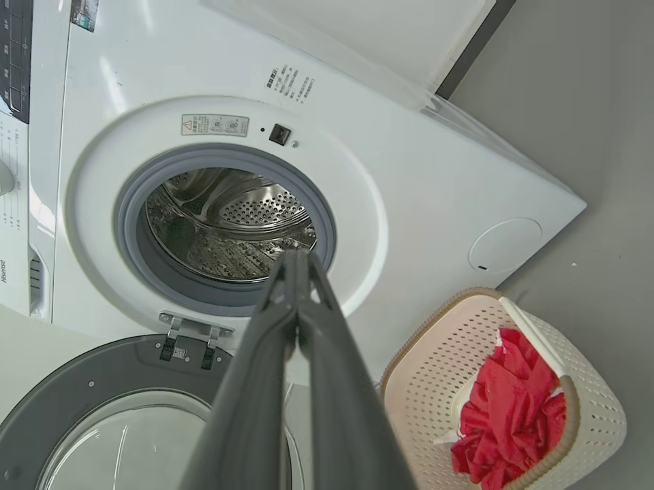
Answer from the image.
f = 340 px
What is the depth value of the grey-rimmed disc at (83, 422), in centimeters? 46.5 cm or so.
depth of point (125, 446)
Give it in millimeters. Somewhere near 480 mm.
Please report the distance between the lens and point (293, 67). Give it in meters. Maybe 0.351 m.
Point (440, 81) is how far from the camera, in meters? Looks like 0.941 m.
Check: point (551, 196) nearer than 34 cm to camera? no
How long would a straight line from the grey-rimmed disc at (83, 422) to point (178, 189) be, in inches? About 22.3 in, straight-line.
